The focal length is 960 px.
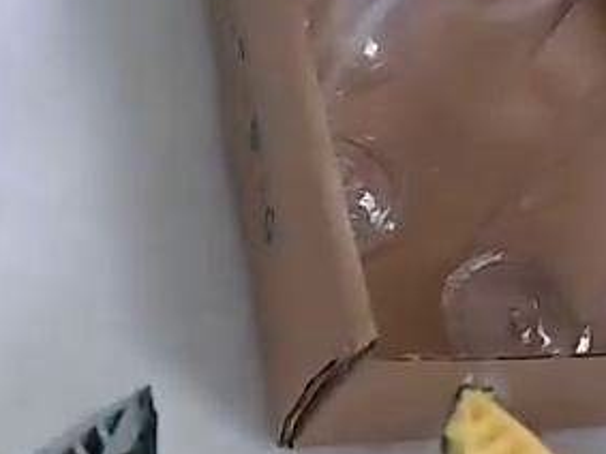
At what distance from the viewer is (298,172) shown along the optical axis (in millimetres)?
195

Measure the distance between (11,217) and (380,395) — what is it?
95 millimetres

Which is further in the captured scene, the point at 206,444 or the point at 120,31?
the point at 120,31

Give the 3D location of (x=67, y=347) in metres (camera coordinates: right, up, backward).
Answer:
(-0.050, -0.026, -0.203)

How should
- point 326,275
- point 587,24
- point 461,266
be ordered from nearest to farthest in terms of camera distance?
1. point 326,275
2. point 461,266
3. point 587,24

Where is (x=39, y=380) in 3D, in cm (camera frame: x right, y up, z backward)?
(-5.5, -3.2, -19.8)

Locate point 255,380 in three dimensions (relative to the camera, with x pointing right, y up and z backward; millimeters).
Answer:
(-10, -33, -209)

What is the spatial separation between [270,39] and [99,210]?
0.056 m

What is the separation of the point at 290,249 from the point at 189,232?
37 millimetres

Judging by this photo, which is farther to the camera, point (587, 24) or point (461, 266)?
point (587, 24)

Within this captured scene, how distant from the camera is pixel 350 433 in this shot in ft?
0.654

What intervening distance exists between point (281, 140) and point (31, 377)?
0.073 m

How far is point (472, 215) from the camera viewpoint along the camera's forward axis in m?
0.259

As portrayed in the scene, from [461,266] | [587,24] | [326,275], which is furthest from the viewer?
[587,24]

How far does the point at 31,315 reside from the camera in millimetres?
205

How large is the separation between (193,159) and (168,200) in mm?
14

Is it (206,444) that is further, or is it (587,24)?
(587,24)

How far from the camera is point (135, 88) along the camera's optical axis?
245 mm

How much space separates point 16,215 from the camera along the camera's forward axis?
0.218 meters

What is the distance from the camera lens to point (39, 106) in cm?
23.6

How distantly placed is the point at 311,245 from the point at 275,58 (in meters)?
0.047

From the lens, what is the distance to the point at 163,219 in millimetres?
226

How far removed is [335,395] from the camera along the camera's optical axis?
179 mm
